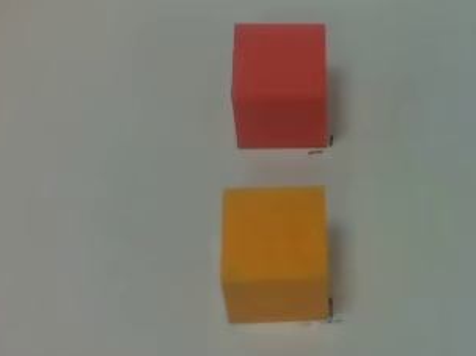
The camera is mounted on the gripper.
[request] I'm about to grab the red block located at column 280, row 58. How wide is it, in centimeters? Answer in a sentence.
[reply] The red block located at column 280, row 58 measures 4.0 cm across.
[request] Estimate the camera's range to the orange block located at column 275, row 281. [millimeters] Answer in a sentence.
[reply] The orange block located at column 275, row 281 appears at a camera distance of 360 mm.
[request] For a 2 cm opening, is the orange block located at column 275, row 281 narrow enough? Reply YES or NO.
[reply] NO
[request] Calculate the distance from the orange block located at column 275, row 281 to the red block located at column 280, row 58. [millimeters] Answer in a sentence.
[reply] The actual distance between the orange block located at column 275, row 281 and the red block located at column 280, row 58 is close to 109 mm.
